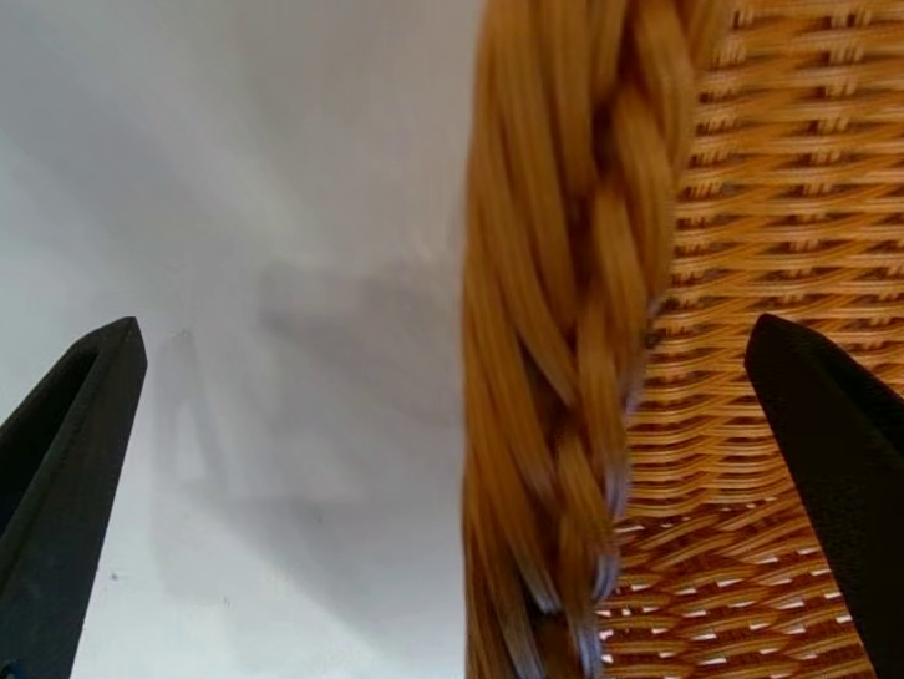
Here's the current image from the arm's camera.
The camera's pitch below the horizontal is 55°.
